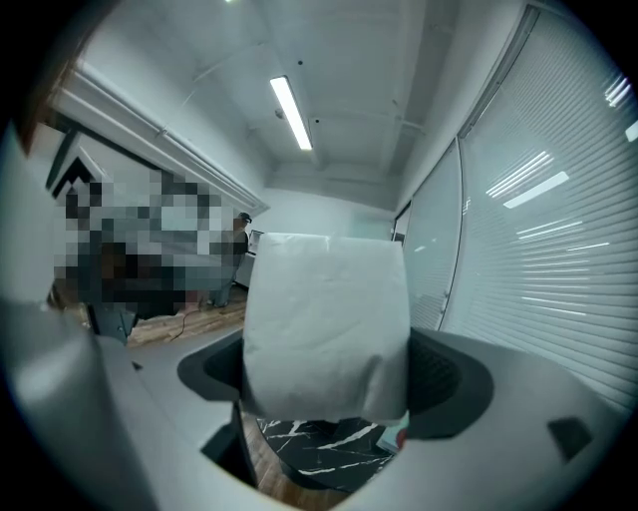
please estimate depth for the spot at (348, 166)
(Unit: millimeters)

3240 millimeters.

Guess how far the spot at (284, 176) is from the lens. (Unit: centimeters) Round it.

Roughly 356 centimeters.

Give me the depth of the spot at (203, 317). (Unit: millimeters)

About 1685 millimeters from the camera.

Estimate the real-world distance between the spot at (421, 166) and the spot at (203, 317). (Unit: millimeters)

3692 millimeters or so.

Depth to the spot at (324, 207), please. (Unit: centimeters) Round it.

That's 320 centimeters.

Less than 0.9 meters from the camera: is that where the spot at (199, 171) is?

nope

